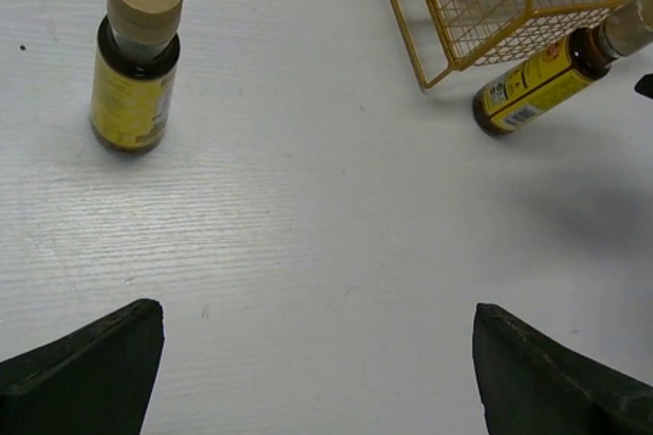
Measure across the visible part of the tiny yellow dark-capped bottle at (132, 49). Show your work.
True span ≈ 3.4 cm
Endpoints: (98, 46), (178, 53)
Apparent span = √((178 - 98)² + (53 - 46)²) = 80 px
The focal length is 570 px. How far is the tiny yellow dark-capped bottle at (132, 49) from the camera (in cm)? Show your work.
Distance = focal length · true span / apparent span = 570 · 3.4 / 80 = 24.2 cm
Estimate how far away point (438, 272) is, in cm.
41.9
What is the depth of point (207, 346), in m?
0.347
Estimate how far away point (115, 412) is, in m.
0.120
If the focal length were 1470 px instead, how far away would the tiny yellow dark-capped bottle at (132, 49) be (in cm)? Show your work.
Distance = focal length · true span / apparent span = 1470 · 3.4 / 80 = 62.5 cm
